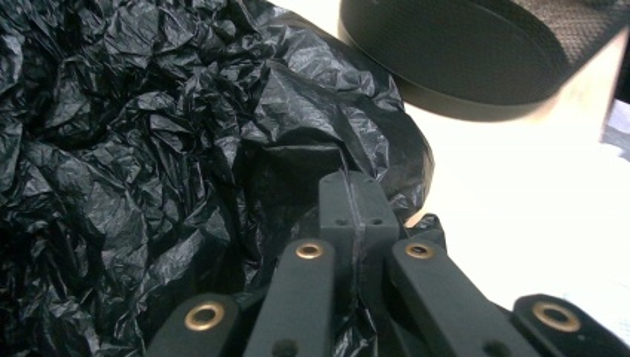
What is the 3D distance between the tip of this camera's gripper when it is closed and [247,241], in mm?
63

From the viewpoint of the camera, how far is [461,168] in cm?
21.8

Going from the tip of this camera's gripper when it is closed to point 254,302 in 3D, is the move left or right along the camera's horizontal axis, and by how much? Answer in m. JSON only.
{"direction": "left", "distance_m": 0.022}

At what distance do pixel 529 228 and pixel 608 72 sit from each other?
0.723 feet

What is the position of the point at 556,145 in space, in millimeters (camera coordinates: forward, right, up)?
(241, 182, 25)

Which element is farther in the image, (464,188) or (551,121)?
(551,121)

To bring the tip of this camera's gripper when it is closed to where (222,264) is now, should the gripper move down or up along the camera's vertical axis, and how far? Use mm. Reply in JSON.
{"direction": "down", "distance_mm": 29}

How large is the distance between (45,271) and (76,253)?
0.012 metres

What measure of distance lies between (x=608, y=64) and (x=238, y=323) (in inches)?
16.27

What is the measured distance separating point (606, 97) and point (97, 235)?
1.285ft

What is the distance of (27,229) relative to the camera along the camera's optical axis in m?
0.142

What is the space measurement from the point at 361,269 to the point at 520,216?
0.170 metres

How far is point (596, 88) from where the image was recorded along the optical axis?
0.940 feet

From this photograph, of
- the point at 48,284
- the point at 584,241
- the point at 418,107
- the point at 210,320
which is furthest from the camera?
the point at 418,107

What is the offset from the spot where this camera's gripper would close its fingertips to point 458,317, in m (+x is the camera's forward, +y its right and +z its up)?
(-0.062, 0.014, -0.015)

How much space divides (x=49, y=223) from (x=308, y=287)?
14.7 centimetres

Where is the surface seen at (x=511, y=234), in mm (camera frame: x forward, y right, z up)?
(195, 120, -34)

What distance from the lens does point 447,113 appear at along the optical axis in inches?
9.63

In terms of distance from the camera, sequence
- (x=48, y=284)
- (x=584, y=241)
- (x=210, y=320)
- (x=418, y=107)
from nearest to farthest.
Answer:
1. (x=210, y=320)
2. (x=48, y=284)
3. (x=584, y=241)
4. (x=418, y=107)

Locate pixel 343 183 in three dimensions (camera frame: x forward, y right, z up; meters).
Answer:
(0.106, 0.009, -0.002)

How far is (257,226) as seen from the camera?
0.156 m

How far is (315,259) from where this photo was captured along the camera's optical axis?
0.225 feet

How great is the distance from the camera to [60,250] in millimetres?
137

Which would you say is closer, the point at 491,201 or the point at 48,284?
the point at 48,284

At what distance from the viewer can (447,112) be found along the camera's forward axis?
0.245m

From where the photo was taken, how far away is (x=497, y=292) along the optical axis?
6.93 inches

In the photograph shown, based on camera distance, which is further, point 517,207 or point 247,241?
point 517,207
